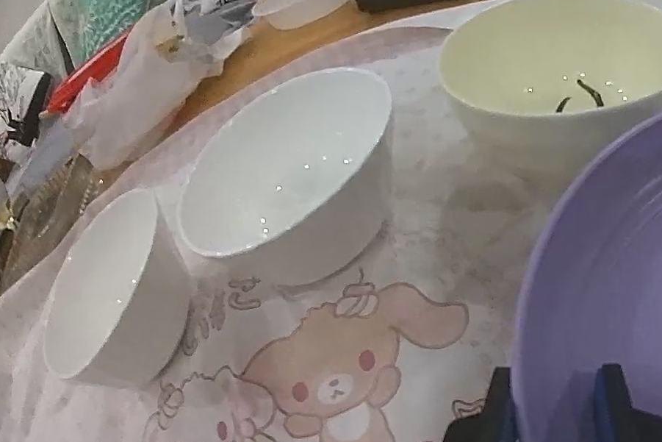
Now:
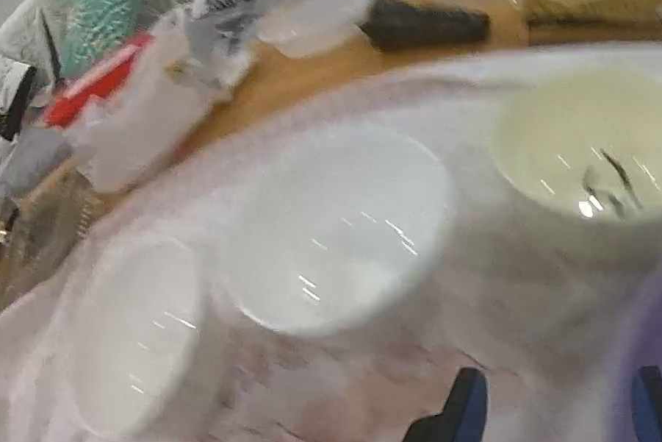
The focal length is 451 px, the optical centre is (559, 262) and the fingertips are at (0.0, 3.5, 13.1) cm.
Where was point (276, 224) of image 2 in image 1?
[233, 165]
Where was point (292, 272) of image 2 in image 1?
[248, 212]
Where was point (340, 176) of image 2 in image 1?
[297, 114]
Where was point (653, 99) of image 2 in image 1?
[622, 15]
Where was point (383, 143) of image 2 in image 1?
[339, 78]
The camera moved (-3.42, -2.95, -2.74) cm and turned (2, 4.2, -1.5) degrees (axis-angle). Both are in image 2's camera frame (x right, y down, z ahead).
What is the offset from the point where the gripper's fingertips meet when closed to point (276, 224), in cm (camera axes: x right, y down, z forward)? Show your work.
Same point in image 1: (233, 165)
Lens distortion: too large to triangulate
Depth by eye ≈ 20.8 cm
Right of the camera ≈ -15.2 cm
Down from the camera ≈ -2.0 cm
Offset = (right, down, depth) − fingertips = (-15.2, -2.0, 20.8) − (0.0, 3.5, 13.1) = (-15.2, -5.5, 7.7) cm
Would closing now pinch that exact spot? no
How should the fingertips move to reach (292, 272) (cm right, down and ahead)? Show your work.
Same point in image 1: (248, 212)
Lens distortion: too large to triangulate
Depth by eye ≈ 21.8 cm
Right of the camera ≈ -14.8 cm
Down from the camera ≈ 0.5 cm
Offset = (right, down, depth) − fingertips = (-14.8, 0.5, 21.8) − (0.0, 3.5, 13.1) = (-14.8, -3.0, 8.7) cm
Would closing now pinch that exact spot? no
